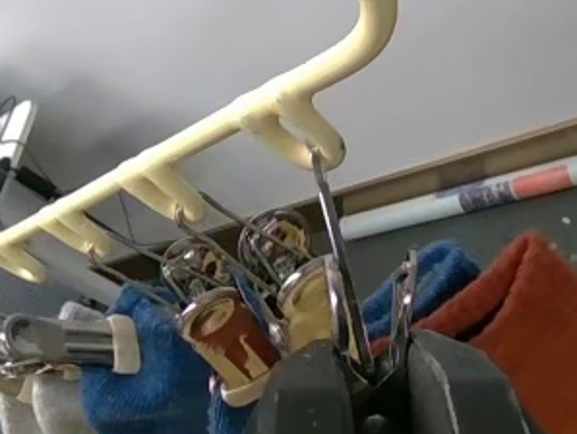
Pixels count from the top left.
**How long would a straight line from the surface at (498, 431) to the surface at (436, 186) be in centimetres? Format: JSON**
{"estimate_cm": 137}

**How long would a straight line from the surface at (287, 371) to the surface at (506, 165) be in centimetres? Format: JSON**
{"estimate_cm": 130}

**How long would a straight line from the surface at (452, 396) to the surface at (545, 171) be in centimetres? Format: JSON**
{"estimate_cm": 123}

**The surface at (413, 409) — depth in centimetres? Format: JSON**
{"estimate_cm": 9}

